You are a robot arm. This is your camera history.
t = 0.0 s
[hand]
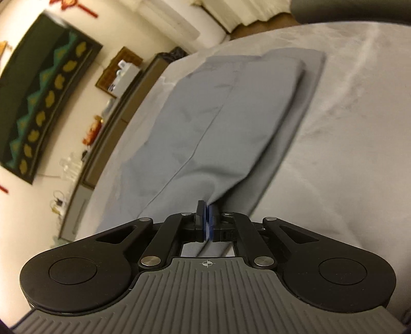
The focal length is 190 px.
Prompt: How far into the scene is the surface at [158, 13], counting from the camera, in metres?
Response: 1.22

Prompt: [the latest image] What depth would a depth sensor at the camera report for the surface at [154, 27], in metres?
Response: 1.53

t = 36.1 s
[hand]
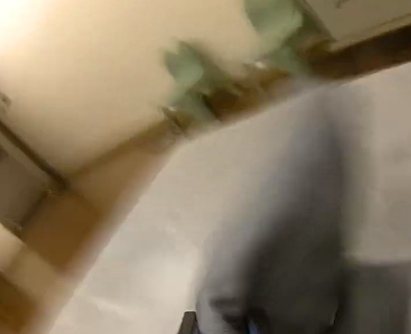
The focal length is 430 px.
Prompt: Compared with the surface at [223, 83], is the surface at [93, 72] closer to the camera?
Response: Nope

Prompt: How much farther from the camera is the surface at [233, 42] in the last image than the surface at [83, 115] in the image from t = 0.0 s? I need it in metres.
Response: 0.63

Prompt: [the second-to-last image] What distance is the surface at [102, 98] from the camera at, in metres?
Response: 1.51

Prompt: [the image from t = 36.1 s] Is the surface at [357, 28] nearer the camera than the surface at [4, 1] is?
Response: Yep

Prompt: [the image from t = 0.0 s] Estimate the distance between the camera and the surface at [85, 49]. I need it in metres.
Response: 1.19

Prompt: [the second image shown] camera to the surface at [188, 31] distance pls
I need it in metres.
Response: 2.18

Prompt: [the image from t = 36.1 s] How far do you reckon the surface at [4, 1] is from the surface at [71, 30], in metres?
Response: 0.68

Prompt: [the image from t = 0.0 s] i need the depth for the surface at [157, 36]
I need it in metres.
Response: 1.59

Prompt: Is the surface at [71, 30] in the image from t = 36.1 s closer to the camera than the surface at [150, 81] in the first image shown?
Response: Nope

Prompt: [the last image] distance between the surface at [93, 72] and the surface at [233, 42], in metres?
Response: 1.16

